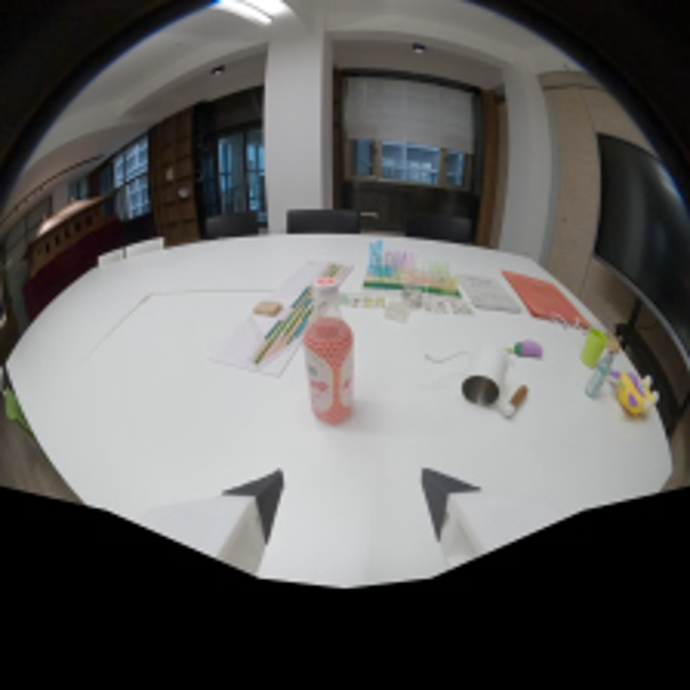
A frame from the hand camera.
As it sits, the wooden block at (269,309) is 2.0 cm tall.
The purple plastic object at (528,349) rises 2.8 cm from the table.
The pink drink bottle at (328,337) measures 5.7 cm across.
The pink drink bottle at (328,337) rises 21.6 cm from the table.
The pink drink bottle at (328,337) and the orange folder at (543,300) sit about 87.5 cm from each other.
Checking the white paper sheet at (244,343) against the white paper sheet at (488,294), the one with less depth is the white paper sheet at (244,343).
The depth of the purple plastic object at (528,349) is 52.3 cm.
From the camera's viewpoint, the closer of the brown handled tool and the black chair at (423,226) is the brown handled tool.
